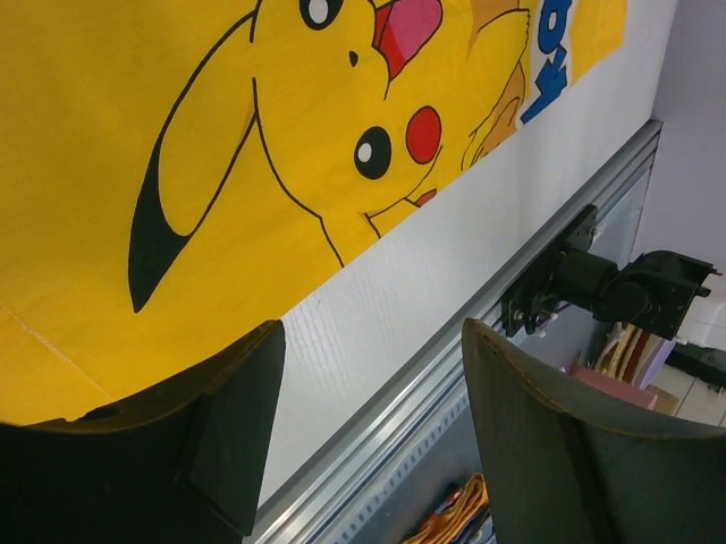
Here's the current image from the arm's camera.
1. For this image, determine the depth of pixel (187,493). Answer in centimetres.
7.4 cm
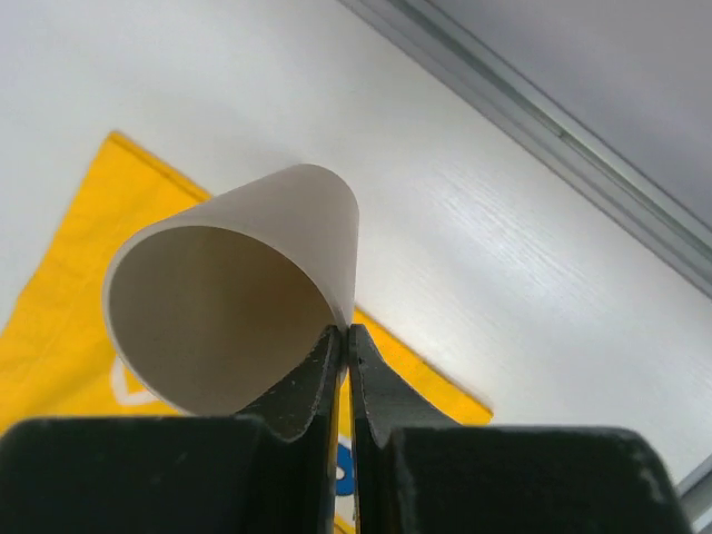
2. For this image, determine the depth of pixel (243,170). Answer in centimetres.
34.1 cm
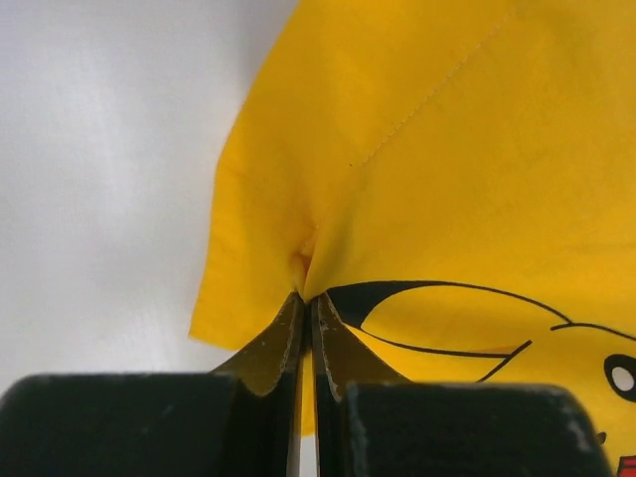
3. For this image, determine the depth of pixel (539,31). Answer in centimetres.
11.1 cm
